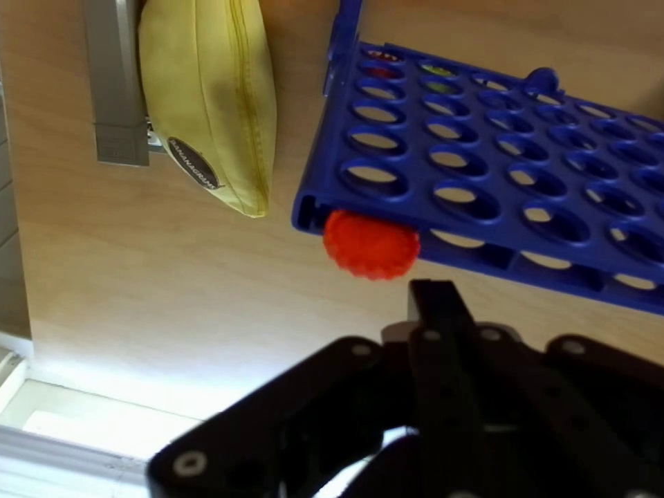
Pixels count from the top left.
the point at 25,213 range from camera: 50.4 cm
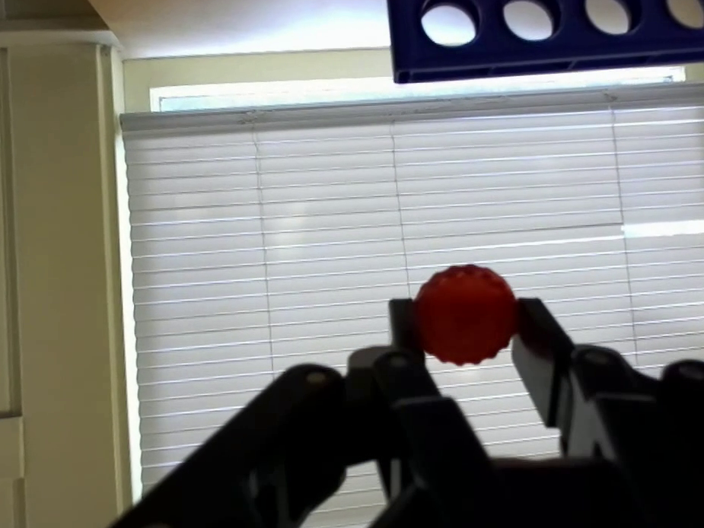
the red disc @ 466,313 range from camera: 15.9 cm
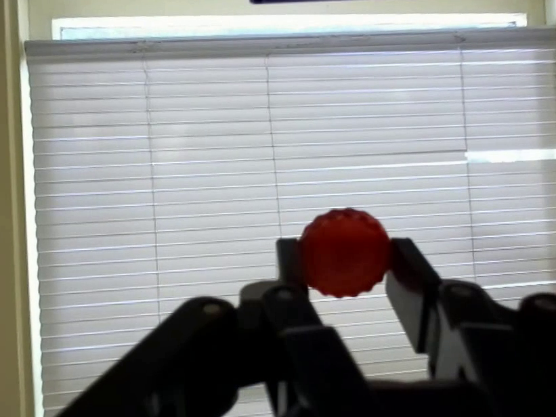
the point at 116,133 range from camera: 76.3 cm
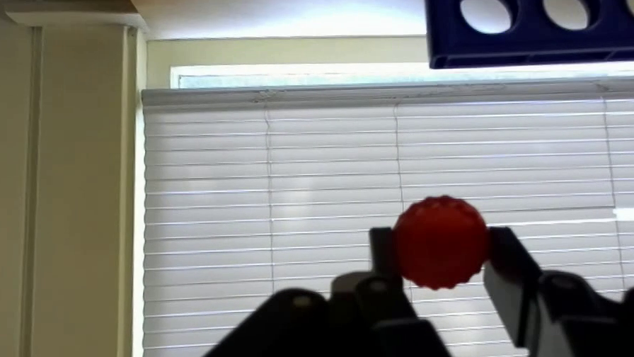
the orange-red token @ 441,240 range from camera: 15.7 cm
